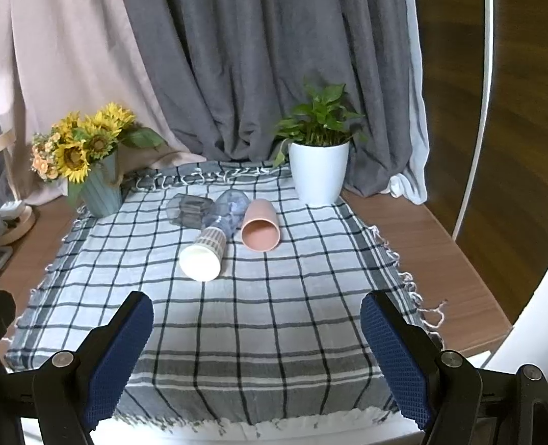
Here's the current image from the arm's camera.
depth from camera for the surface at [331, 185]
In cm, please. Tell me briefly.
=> 70.7 cm or so.
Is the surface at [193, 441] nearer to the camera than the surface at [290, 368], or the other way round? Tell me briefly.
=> Should be the surface at [290, 368].
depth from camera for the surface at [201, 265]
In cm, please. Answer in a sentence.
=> The camera is 53.2 cm from the surface at [201, 265].
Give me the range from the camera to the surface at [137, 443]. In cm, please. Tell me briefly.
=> Roughly 56.6 cm from the viewpoint.
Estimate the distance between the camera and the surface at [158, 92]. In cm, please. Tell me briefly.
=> About 77.7 cm from the camera.
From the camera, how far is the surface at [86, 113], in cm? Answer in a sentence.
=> That's 72.2 cm.
